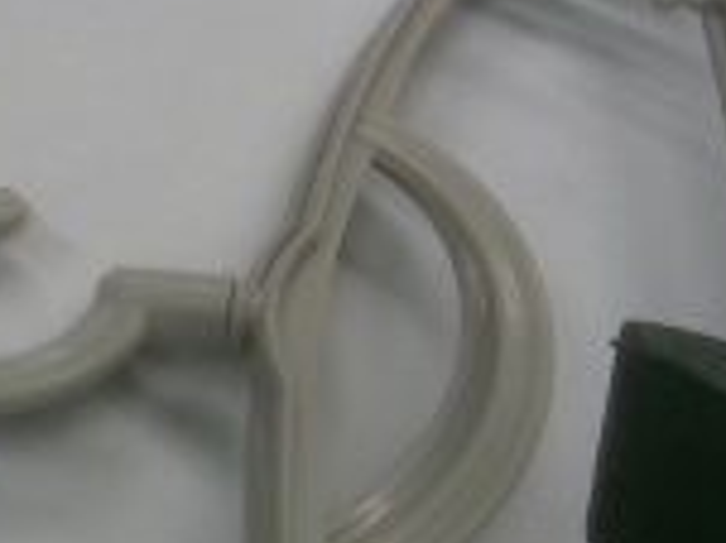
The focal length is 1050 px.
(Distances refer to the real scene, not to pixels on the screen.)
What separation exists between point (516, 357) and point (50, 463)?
0.297 feet

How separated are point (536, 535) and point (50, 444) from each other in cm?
9.3

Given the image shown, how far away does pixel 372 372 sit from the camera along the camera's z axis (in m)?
0.224

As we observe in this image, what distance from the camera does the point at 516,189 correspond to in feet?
0.881

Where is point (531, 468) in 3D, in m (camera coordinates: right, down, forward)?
(0.031, 0.039, 0.216)

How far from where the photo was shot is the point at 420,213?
0.843 feet

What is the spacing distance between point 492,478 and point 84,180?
119mm

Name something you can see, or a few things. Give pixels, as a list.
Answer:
- beige hanger [396, 372]

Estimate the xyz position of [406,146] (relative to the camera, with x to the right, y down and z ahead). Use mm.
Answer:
(8, -28, 245)

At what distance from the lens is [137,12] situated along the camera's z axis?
0.294 m

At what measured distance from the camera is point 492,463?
19.5 centimetres

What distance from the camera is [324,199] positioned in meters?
0.234

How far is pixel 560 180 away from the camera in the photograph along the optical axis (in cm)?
27.3

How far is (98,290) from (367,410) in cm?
6.0

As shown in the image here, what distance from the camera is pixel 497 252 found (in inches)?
8.71
